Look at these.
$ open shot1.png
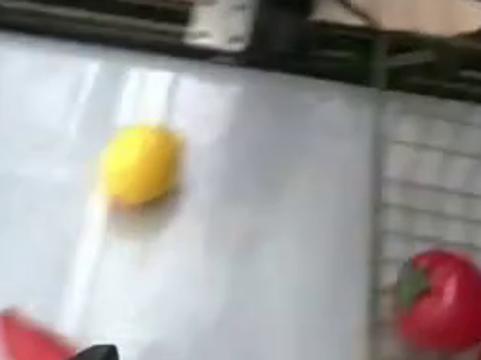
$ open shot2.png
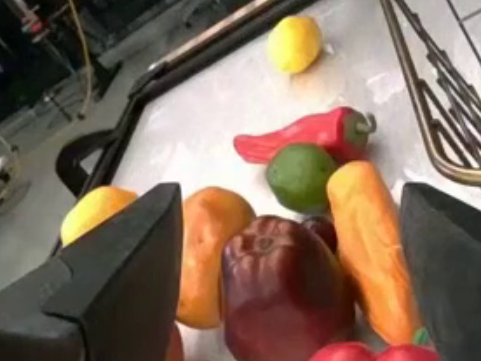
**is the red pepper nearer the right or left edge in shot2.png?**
right

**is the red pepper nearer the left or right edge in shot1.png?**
left

